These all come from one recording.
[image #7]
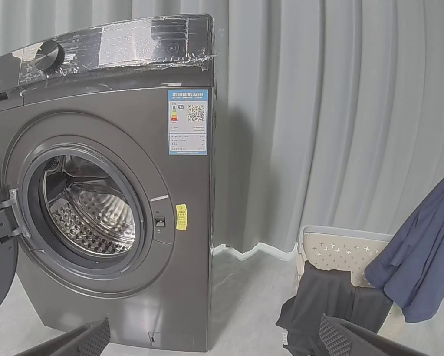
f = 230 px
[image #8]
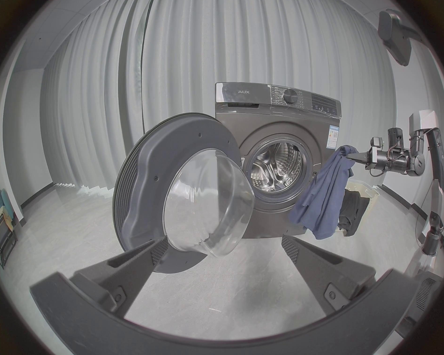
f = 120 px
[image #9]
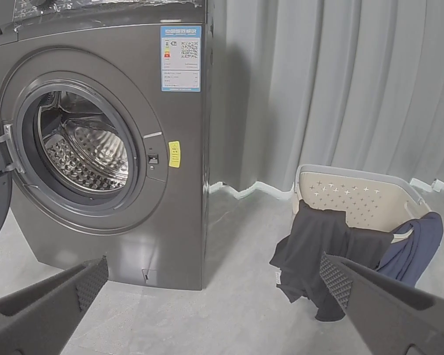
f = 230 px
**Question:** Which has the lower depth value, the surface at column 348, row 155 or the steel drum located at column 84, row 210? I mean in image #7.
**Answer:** The steel drum located at column 84, row 210.

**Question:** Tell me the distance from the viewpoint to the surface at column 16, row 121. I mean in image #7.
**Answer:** 36.8 centimeters.

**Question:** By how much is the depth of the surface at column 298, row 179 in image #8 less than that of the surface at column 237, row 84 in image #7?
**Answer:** 33.5 centimeters.

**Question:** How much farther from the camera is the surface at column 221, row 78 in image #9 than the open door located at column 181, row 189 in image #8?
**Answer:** 67.8 centimeters.

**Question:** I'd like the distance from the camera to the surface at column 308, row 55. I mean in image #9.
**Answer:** 81.9 centimeters.

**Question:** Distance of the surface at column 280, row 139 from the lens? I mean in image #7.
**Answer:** 101.8 centimeters.

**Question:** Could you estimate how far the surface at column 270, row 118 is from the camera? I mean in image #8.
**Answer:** 43.7 centimeters.

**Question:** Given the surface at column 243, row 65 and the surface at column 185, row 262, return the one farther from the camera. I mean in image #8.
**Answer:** The surface at column 243, row 65.

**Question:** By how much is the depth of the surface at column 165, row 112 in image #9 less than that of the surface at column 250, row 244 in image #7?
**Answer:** 73.2 centimeters.

